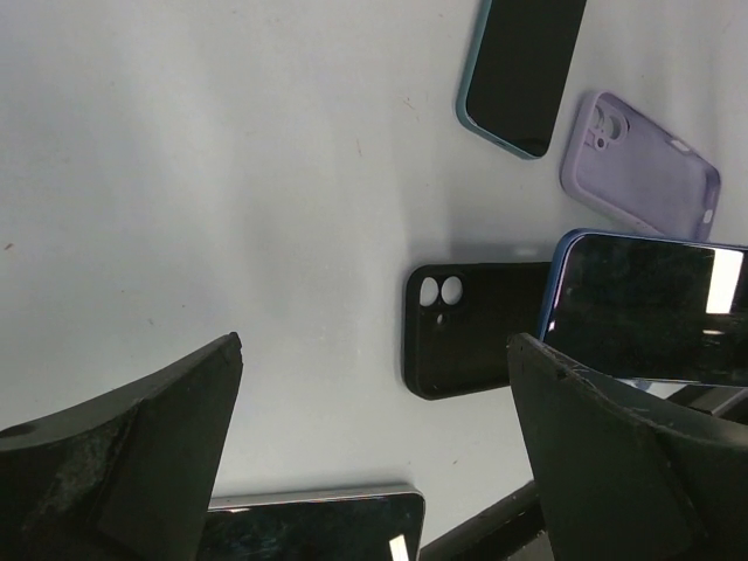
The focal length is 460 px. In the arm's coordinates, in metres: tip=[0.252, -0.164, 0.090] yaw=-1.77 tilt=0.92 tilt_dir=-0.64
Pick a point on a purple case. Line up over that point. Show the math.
Purple case: pixel (627, 168)
Going straight down, the gripper lands at: (292, 310)
Gap right in the picture ≈ 0.248 m
Gap up in the picture ≈ 0.085 m
Picture right, in the arm's axes = (cos(yaw), sin(yaw)) = (cos(-1.77), sin(-1.77)) = (-0.198, -0.980)
Picture up, in the arm's axes = (-sin(yaw), cos(yaw)) = (0.980, -0.198)
Move = gap right * picture right + gap up * picture up = 0.248 * (-0.198, -0.980) + 0.085 * (0.980, -0.198) = (0.034, -0.260) m
Target = tip + move = (0.252, -0.164) + (0.034, -0.260) = (0.286, -0.424) m
Distance to move = sqrt(0.034^2 + (-0.260)^2) = 0.262 m
Lined up before moving (within 0.02 m)? 0.262 >= 0.02, so no
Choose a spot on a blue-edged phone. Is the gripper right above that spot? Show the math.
Blue-edged phone: pixel (650, 309)
Going straight down, the gripper lands at: (292, 310)
Gap right in the picture ≈ 0.142 m
Gap up in the picture ≈ 0.000 m
Picture right, in the arm's axes = (cos(yaw), sin(yaw)) = (cos(-1.77), sin(-1.77)) = (-0.198, -0.980)
Picture up, in the arm's axes = (-sin(yaw), cos(yaw)) = (0.980, -0.198)
Move = gap right * picture right + gap up * picture up = 0.142 * (-0.198, -0.980) + 0.000 * (0.980, -0.198) = (-0.028, -0.139) m
Target = tip + move = (0.252, -0.164) + (-0.028, -0.139) = (0.224, -0.303) m
Distance to move = sqrt((-0.028)^2 + (-0.139)^2) = 0.142 m
Lined up (within 0.02 m)? 0.142 >= 0.02, so no
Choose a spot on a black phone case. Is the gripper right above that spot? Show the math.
Black phone case: pixel (452, 353)
Going straight down, the gripper lands at: (292, 310)
Gap right in the picture ≈ 0.095 m
Gap up in the picture ≈ -0.032 m
Picture right, in the arm's axes = (cos(yaw), sin(yaw)) = (cos(-1.77), sin(-1.77)) = (-0.198, -0.980)
Picture up, in the arm's axes = (-sin(yaw), cos(yaw)) = (0.980, -0.198)
Move = gap right * picture right + gap up * picture up = 0.095 * (-0.198, -0.980) + (-0.032) * (0.980, -0.198) = (-0.050, -0.087) m
Target = tip + move = (0.252, -0.164) + (-0.050, -0.087) = (0.202, -0.251) m
Distance to move = sqrt((-0.050)^2 + (-0.087)^2) = 0.100 m
Lined up (within 0.02 m)? 0.100 >= 0.02, so no
